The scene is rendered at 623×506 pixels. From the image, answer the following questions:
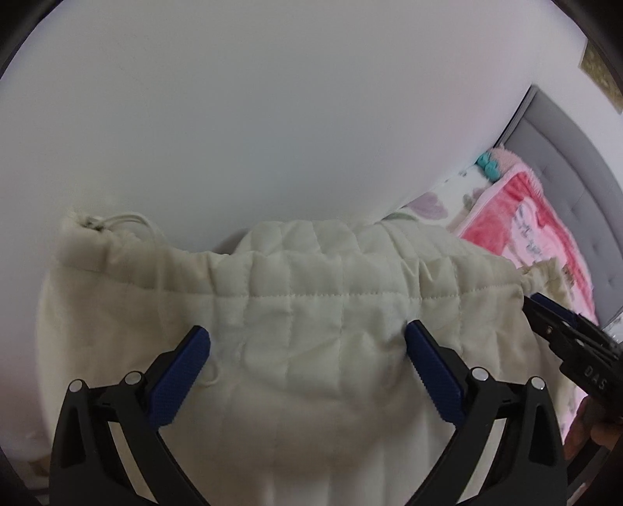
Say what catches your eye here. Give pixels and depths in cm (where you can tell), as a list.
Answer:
- drawstring hem (130,255): 11.6 cm
- grey padded headboard (564,155)
- white wall (272,116): 15.6 cm
- cream quilted garment (304,311): 12.0 cm

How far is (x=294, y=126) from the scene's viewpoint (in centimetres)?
17.7

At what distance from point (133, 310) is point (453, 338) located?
0.190m

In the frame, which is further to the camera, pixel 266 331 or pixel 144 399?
pixel 266 331

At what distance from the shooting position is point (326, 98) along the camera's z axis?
167 millimetres

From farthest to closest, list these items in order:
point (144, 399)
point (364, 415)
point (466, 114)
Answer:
point (466, 114) → point (364, 415) → point (144, 399)

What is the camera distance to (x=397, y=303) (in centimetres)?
12.5

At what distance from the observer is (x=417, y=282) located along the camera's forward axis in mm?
132

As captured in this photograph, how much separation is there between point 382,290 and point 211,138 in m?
0.147

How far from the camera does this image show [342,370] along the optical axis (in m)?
0.110

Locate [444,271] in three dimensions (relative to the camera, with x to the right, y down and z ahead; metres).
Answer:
(0.085, 0.006, 0.132)

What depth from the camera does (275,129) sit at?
16.9cm

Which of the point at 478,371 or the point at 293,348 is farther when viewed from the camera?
the point at 293,348

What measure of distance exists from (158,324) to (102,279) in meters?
0.055

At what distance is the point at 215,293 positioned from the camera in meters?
0.118

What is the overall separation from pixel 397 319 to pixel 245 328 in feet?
0.266

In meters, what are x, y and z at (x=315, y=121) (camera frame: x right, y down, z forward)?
(0.007, -0.123, 0.184)

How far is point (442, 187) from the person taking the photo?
2.100 ft
